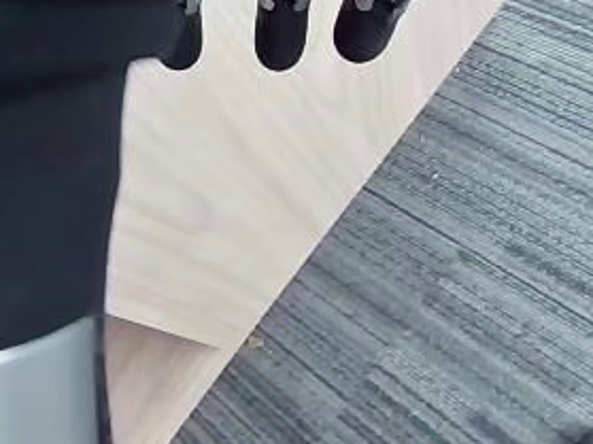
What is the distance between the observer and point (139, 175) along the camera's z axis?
0.353 metres

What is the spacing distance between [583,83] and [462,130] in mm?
113

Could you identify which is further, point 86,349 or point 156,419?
point 156,419

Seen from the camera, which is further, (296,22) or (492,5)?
(492,5)

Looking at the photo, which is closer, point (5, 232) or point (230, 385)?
point (5, 232)

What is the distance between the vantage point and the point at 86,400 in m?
0.066

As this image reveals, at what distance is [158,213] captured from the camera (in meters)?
0.392

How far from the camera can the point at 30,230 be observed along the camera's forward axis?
2.14 inches

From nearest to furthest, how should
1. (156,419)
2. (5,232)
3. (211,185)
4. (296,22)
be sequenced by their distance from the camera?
(5,232) → (296,22) → (211,185) → (156,419)

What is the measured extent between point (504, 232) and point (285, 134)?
0.270 m

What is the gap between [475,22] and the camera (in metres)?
0.641

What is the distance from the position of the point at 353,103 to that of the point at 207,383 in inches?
12.64

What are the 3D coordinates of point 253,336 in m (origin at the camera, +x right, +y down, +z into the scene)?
(-0.046, 0.119, 0.668)

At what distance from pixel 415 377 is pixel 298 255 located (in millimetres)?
153

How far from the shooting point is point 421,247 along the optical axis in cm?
65.0

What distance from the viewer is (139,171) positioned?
13.85 inches

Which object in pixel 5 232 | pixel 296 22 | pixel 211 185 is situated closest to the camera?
pixel 5 232

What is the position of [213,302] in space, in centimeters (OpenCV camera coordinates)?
(-7.2, 6.9, 54.3)

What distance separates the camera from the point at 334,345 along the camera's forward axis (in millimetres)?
644

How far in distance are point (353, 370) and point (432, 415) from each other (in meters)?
0.078

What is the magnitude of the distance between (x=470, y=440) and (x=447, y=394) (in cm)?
4.2

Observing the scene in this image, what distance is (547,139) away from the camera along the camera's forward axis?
25.56 inches

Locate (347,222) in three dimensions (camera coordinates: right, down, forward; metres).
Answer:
(0.050, 0.000, 0.677)
